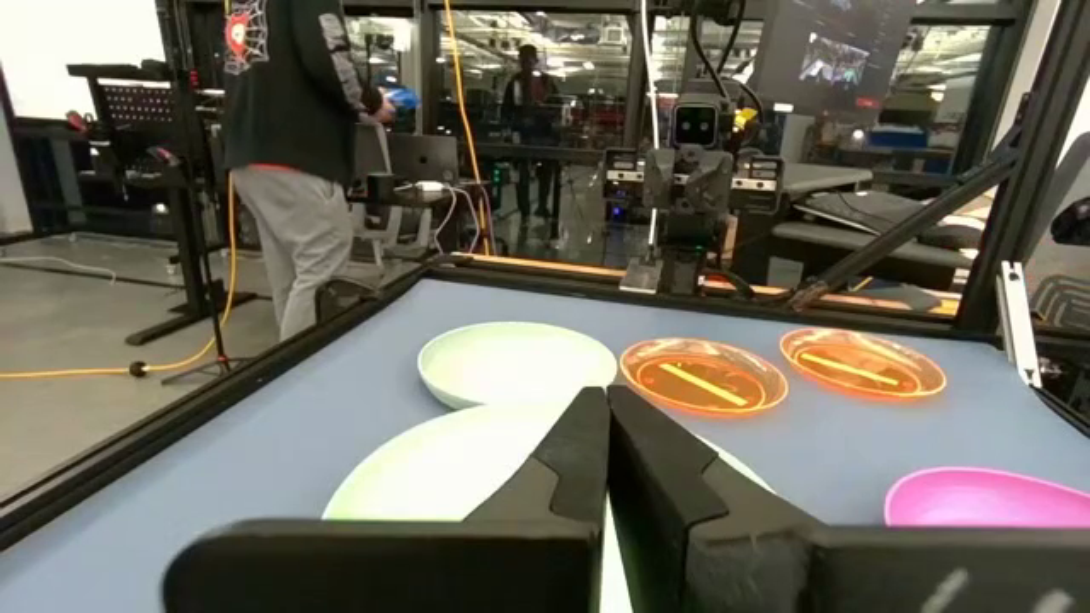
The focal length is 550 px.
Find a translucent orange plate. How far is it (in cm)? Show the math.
Position in the image: (699, 375)
Opposite edges: (620, 358), (785, 395)
Apparent size = √((785 − 620)² + (395 − 358)²) = 169 px
True size ≈ 15.7 cm
Distance from the camera = focal length × true size ÷ apparent size = 550 × 15.7 ÷ 169 = 51.1 cm
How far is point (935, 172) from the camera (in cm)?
311.5
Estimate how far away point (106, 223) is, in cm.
365.0
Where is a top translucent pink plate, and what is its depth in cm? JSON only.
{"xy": [944, 496], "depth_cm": 35.3}
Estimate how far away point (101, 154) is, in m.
2.123
